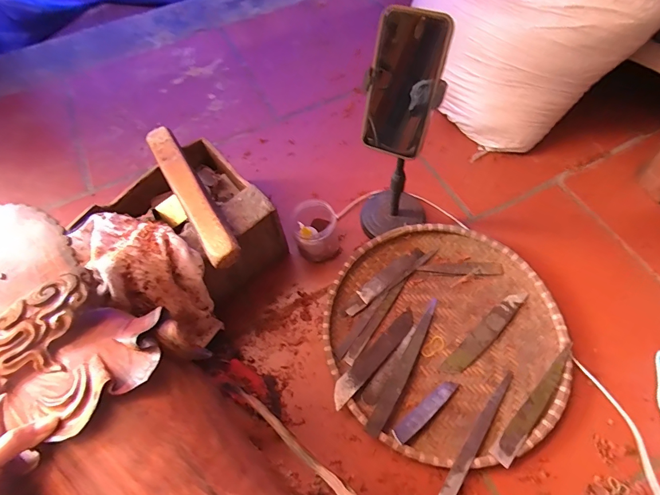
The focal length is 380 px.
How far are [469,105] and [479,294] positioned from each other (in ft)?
1.165

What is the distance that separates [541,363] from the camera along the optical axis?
1.764 ft

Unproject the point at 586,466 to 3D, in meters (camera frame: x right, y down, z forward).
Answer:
(0.326, 0.278, 0.479)

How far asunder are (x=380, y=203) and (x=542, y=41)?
1.183ft

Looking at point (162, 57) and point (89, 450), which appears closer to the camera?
point (89, 450)

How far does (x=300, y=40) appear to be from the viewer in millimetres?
943

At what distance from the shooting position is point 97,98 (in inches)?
34.57

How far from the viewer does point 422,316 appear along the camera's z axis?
578mm

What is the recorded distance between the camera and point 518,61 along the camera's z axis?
0.630 metres

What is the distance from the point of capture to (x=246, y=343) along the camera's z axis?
58.0 centimetres

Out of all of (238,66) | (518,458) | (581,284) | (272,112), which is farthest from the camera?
(238,66)

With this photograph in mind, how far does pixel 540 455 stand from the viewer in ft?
1.600

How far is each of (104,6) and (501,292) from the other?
58.99 inches

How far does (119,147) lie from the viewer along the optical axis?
0.782 meters

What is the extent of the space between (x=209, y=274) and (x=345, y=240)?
0.760ft

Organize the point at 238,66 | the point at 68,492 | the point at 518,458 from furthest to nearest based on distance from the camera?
the point at 238,66
the point at 518,458
the point at 68,492

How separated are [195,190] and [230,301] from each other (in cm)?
18.1

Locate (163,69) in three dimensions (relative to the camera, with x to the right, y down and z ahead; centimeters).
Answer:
(-39.8, -42.6, 90.4)

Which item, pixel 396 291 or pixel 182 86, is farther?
pixel 182 86

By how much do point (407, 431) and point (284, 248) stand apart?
32.4 cm

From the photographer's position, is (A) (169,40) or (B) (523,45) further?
(A) (169,40)

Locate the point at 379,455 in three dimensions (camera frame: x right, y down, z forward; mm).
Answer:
(65, 272, 494)

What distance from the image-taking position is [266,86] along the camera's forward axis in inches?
34.35
